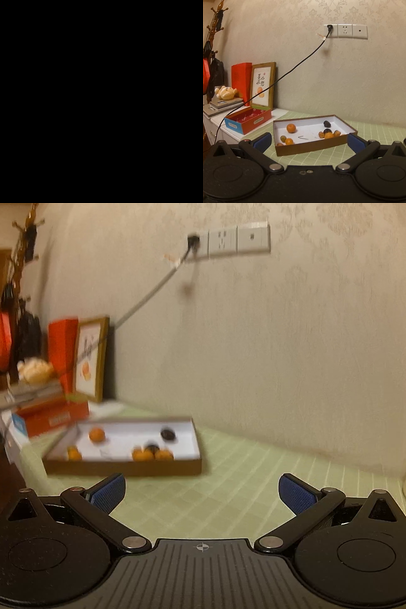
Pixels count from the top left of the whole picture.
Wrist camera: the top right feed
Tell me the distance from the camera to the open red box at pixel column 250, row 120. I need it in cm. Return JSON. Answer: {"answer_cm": 52.2}
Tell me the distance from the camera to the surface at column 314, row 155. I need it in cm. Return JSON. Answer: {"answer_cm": 37.1}
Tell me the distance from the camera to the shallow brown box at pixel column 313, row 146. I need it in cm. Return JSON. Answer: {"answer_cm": 38.8}
